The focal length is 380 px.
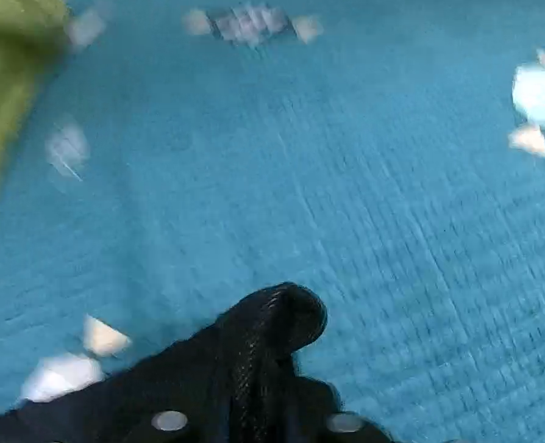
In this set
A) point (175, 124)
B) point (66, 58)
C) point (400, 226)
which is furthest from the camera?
point (66, 58)

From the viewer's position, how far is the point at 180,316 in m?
0.21

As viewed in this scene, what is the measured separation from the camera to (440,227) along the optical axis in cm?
20.9

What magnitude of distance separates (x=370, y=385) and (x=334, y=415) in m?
0.12

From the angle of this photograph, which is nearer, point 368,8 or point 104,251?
point 104,251

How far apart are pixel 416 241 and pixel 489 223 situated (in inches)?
2.00

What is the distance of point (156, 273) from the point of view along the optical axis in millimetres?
224

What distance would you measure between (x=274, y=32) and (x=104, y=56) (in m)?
0.23

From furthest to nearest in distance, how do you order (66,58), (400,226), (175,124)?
1. (66,58)
2. (175,124)
3. (400,226)

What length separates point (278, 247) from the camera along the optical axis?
22.1 cm

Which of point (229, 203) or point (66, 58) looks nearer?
point (229, 203)

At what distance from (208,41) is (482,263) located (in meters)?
0.33

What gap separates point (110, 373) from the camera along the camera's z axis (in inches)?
7.67

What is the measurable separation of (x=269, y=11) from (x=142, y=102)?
17.7cm

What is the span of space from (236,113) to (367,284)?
0.17m

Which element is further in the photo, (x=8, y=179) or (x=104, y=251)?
(x=8, y=179)

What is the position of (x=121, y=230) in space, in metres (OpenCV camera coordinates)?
(-0.107, 0.005, 0.248)

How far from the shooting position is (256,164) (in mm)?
253

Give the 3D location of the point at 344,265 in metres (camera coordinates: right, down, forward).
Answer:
(0.042, 0.025, 0.210)

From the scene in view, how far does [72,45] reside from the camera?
46.5 cm

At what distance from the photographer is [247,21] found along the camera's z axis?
1.199ft

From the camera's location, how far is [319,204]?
22.9 centimetres

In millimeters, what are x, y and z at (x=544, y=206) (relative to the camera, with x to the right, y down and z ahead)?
(176, -14, 194)
